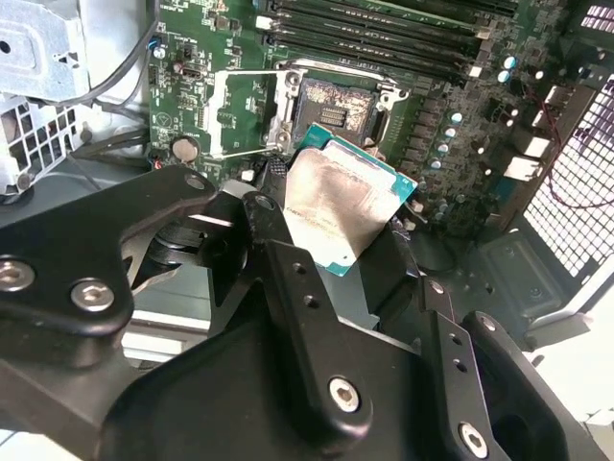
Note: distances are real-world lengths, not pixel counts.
spatial distance the spot at (501,151) to the spot at (357,229): 21.9 cm.
farther from lens, the spot at (357,229) or the spot at (269,236): The spot at (357,229).
farther item, the spot at (318,94) vs the spot at (380,379): The spot at (318,94).
range to the spot at (386,293): 13.0 cm.
nearer to lens (the spot at (501,151) / the spot at (141,297)): The spot at (141,297).
